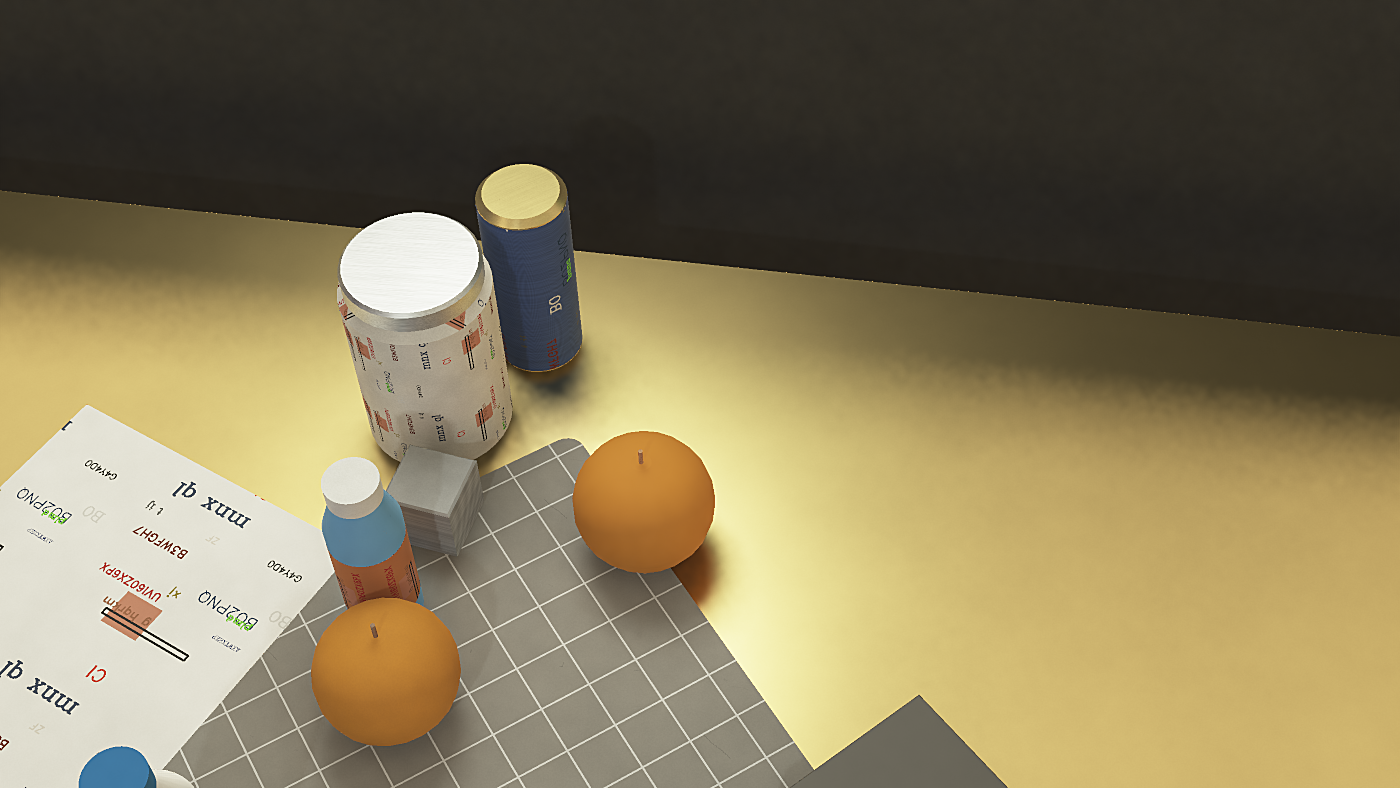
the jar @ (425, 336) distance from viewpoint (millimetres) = 963
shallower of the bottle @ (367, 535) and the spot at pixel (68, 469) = bottle @ (367, 535)
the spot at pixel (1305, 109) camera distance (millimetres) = 1111
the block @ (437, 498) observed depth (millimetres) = 992
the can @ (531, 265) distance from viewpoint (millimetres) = 1024
